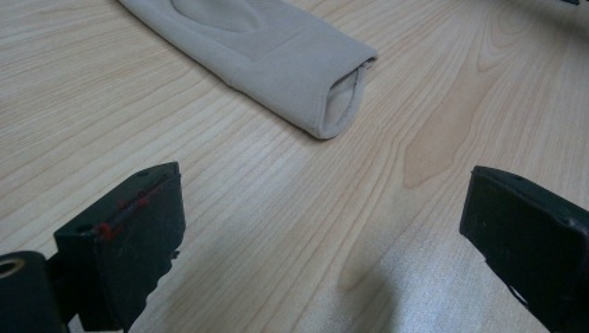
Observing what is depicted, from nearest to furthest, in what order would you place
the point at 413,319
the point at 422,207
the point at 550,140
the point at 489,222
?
the point at 489,222 → the point at 413,319 → the point at 422,207 → the point at 550,140

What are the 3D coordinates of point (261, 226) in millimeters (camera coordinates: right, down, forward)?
(-13, 23, 118)

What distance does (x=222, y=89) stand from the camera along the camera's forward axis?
16.1 centimetres

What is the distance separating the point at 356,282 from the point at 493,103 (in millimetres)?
153

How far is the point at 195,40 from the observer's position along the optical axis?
18.0cm

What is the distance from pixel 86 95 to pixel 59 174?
0.154 ft

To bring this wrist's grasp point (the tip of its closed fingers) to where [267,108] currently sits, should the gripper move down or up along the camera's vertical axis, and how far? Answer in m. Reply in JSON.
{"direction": "up", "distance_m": 0.038}

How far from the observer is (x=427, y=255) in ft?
0.394

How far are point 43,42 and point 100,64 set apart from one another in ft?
0.120

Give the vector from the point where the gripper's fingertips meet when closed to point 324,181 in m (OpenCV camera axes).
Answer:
(0.004, -0.001, 0.021)

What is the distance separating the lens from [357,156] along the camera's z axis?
0.146 metres

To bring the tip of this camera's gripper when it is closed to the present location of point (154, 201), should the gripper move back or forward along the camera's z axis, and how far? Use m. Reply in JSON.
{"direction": "back", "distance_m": 0.042}

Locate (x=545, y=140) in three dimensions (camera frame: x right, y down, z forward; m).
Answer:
(0.145, -0.015, 0.173)

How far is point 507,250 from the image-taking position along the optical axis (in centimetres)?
7.5

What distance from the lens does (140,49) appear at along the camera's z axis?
0.564 feet

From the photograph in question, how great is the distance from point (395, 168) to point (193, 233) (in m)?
0.095

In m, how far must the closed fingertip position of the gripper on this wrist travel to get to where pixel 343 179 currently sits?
0.026

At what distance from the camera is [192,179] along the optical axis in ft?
0.412

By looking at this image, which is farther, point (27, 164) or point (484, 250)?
point (27, 164)

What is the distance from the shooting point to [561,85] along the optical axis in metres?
0.212

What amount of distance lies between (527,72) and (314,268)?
219mm

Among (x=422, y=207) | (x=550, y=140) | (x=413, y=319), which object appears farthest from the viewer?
(x=550, y=140)

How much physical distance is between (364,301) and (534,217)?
0.061 meters

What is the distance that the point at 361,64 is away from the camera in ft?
0.616

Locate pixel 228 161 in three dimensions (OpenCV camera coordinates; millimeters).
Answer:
(-29, -2, 134)

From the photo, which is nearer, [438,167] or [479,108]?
[438,167]

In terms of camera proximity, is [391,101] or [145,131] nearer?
[145,131]
